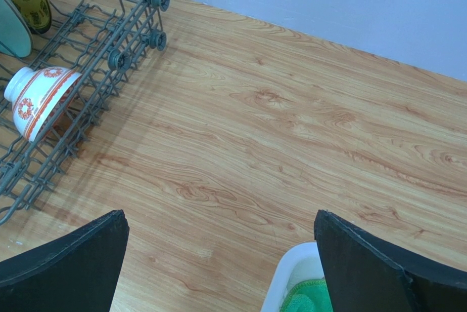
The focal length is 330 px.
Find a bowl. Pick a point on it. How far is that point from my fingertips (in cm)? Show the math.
Where the fingertips would meet: at (221, 218), depth ~ 14.9 cm
Bowl: at (40, 91), depth ~ 38.2 cm
Ahead = object depth - fingertip depth = 38.2 - 14.9 = 23.3 cm
Right of the fingertips ~ -21.4 cm
Down from the fingertips ~ -12.3 cm
Total distance = sqrt(ahead**2 + right**2 + down**2) = sqrt(23.3**2 + (-21.4)**2 + (-12.3)**2) = 33.9 cm
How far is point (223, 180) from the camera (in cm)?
45.3
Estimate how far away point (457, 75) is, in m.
0.514
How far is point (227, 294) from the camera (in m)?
0.395
